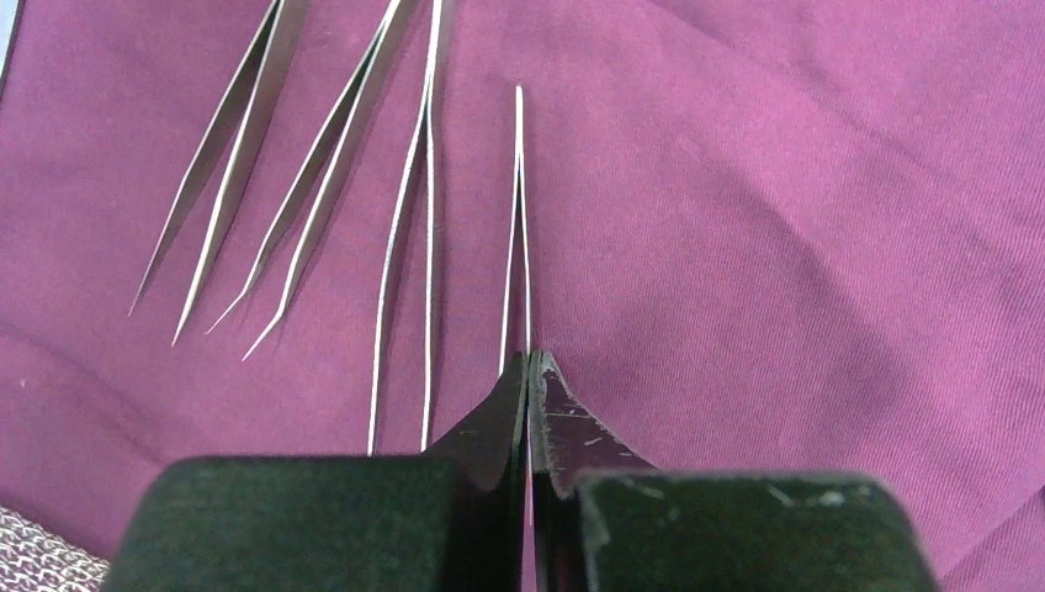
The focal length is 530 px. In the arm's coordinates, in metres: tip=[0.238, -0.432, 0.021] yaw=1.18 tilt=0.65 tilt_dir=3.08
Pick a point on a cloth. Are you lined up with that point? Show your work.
Cloth: at (785, 148)
Where the gripper would land if it went straight down: (532, 362)
Offset right in the picture: about 0.060 m
Offset up in the picture: about 0.058 m
Picture right, in the arm's axes = (cos(yaw), sin(yaw)) = (cos(1.18), sin(1.18)) = (0.381, 0.925)
Picture up, in the arm's axes = (-sin(yaw), cos(yaw)) = (-0.925, 0.381)
Move = offset right * picture right + offset up * picture up = 0.060 * (0.381, 0.925) + 0.058 * (-0.925, 0.381) = (-0.031, 0.078) m
Target = tip + move = (0.238, -0.432) + (-0.031, 0.078) = (0.207, -0.354) m
Length of the move = sqrt((-0.031)^2 + 0.078^2) = 0.084 m
Lined up (within 0.02 m)? 0.084 >= 0.02, so no
